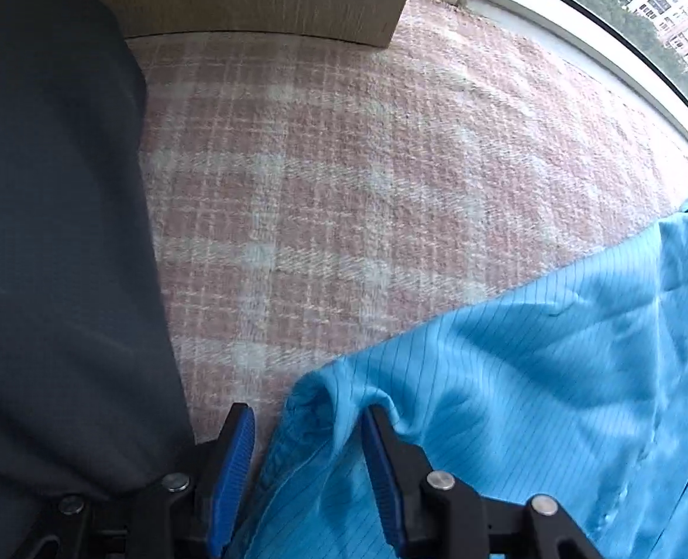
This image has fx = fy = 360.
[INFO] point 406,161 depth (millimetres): 173
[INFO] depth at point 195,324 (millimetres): 144
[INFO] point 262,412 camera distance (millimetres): 143
